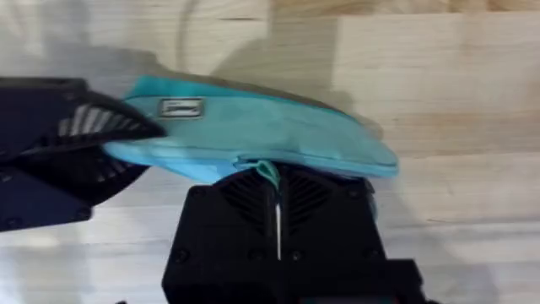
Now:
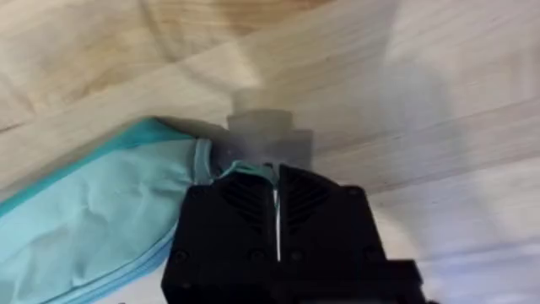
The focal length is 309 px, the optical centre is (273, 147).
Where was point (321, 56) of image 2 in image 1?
[485, 44]
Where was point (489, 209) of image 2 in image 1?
[528, 187]
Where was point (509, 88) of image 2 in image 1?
out of view
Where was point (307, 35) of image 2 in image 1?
[484, 28]
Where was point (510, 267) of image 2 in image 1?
[523, 242]
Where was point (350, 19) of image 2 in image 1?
[509, 27]
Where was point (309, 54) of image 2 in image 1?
[479, 40]
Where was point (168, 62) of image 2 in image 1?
[398, 12]
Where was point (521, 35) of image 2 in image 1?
out of view
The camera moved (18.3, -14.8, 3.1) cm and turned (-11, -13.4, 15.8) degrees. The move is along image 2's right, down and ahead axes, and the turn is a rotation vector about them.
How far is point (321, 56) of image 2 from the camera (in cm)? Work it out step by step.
Match in image 1: (485, 44)
Lens distortion: small
Corrected for the turn = (485, 44) rotated by (11, 13.4, -15.8) degrees = (589, -150)
Disparity in x = 589 − 321 = 268 px
Pixels from centre = 589 − 273 = 316 px
Depth = (focal length × move right − pixels from centre × move ahead) / disparity = (309 × 18.3 − 316 × 3.1) / 268 = (5654.7 − 979.6) / 268 = 4675.1 / 268 = 17.4 cm
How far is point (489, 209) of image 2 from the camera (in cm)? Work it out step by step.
Match in image 1: (528, 187)
Lens distortion: small
Corrected for the turn = (528, 187) rotated by (11, 13.4, -15.8) degrees = (681, 26)
Disparity in x = 681 − 489 = 192 px
Pixels from centre = 681 − 273 = 408 px
Depth = (focal length × move right − pixels from centre × move ahead) / disparity = (309 × 18.3 − 408 × 3.1) / 192 = (5654.7 − 1264.8) / 192 = 4389.9 / 192 = 22.9 cm
